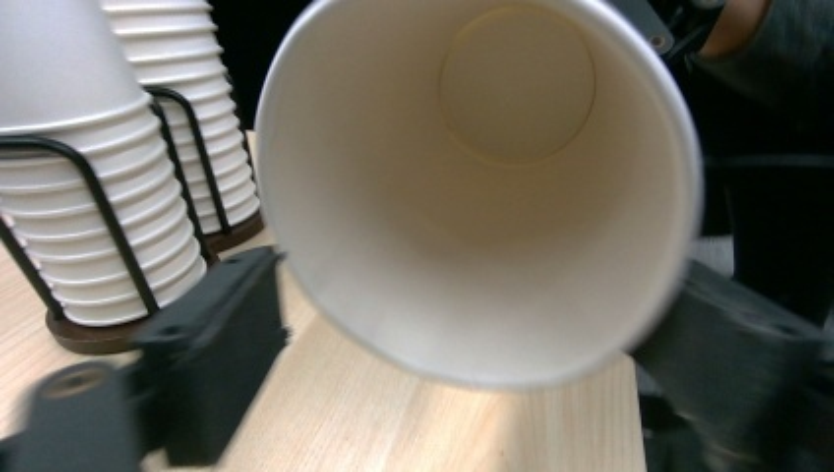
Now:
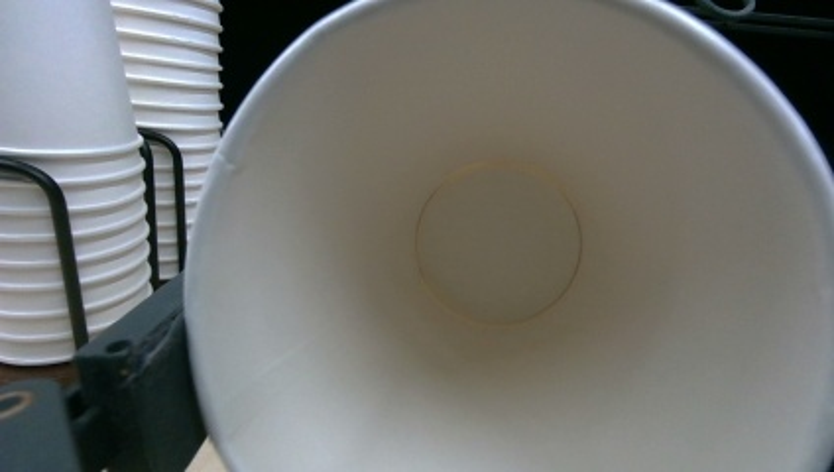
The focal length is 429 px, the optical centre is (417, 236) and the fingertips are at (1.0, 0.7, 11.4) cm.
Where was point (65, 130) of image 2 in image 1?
[74, 99]
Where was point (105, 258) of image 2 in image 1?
[147, 219]
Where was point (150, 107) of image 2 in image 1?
[148, 62]
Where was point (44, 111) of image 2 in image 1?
[48, 82]
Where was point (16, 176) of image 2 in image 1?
[42, 152]
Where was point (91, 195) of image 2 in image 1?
[117, 160]
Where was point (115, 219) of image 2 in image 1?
[146, 179]
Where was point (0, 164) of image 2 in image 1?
[25, 142]
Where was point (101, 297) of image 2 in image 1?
[154, 256]
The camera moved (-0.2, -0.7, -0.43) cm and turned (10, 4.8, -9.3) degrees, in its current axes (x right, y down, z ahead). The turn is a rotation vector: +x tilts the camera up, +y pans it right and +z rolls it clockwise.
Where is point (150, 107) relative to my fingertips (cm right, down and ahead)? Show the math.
Match in image 1: (148, 62)
Lens distortion: small
Corrected for the turn = (148, 62) rotated by (-10, -4.8, 9.3) degrees = (141, 94)
Disparity in y = 94 - 107 = -13 px
Pixels from centre = 94 - 236 = -142 px
Depth = (focal length * move down - pixels from centre * move ahead) / disparity = (429 * (-0.7) - (-142) * (-0.43)) / (-13) = (-300.3 - 61.06) / (-13) = -361.36 / (-13) = 27.8 cm
Right of the camera ≈ -17.5 cm
Down from the camera ≈ -8.5 cm
From the fingertips = (right, down, depth) - fingertips = (-17.5, -8.5, 27.8) - (1.0, 0.7, 11.4) = (-18.5, -9.2, 16.4) cm
If I closed now, would that point be between the fingertips? no
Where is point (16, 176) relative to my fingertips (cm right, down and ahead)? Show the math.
Match in image 1: (42, 152)
Lens distortion: small
Corrected for the turn = (42, 152) rotated by (-10, -4.8, 9.3) degrees = (1, 159)
Disparity in y = 159 - 176 = -17 px
Pixels from centre = 159 - 236 = -77 px
Depth = (focal length * move down - pixels from centre * move ahead) / disparity = (429 * (-0.7) - (-77) * (-0.43)) / (-17) = (-300.3 - 33.11) / (-17) = -333.41 / (-17) = 19.6 cm
Right of the camera ≈ -18.5 cm
Down from the camera ≈ -2.8 cm
From the fingertips = (right, down, depth) - fingertips = (-18.5, -2.8, 19.6) - (1.0, 0.7, 11.4) = (-19.5, -3.5, 8.2) cm
If I closed now, would that point be between the fingertips? no
